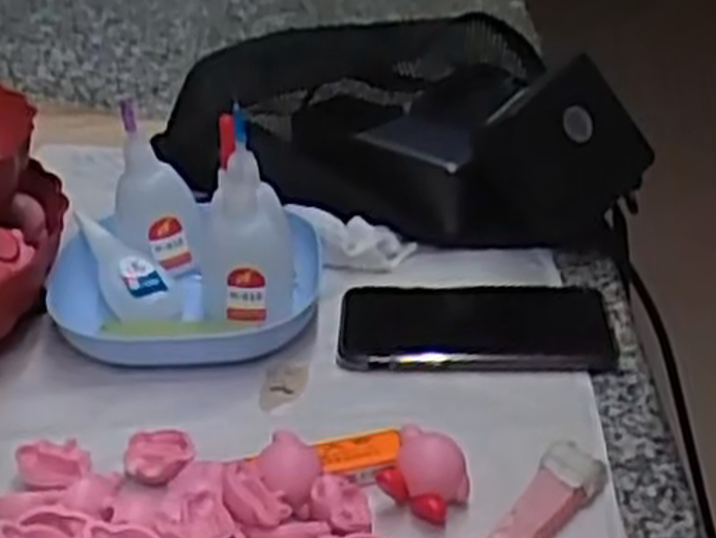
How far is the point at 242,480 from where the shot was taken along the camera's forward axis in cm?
43.6

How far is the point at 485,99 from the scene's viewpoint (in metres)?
0.676

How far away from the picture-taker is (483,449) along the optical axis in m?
0.486

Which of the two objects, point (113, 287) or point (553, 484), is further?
point (113, 287)

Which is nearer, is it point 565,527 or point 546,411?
point 565,527

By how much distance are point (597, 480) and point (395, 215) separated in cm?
23.2

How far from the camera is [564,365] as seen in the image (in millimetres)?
532

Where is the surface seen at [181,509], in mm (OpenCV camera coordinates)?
(-67, 91, 415)

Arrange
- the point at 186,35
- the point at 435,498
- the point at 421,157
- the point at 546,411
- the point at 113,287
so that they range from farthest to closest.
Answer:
the point at 186,35 > the point at 421,157 > the point at 113,287 > the point at 546,411 > the point at 435,498

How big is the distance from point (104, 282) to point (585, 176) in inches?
10.64

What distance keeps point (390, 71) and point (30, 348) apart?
1.043ft

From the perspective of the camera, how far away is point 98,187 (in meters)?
0.756

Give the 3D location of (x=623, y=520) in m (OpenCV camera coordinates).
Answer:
(0.109, 0.103, 0.447)

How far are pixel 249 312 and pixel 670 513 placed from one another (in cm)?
23.1

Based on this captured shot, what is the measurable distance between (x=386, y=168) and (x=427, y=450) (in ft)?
0.774

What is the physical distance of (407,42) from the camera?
74.4 cm

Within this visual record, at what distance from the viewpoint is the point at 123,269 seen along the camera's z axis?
58.2 centimetres

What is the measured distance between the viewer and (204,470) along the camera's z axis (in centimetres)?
44.9

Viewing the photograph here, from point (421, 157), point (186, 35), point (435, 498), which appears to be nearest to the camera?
point (435, 498)

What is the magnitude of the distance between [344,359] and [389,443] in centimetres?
7.6

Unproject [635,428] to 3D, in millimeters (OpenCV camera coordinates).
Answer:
(127, 73, 498)

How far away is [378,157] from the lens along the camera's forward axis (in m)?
0.651

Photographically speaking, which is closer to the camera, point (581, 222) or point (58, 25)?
point (581, 222)
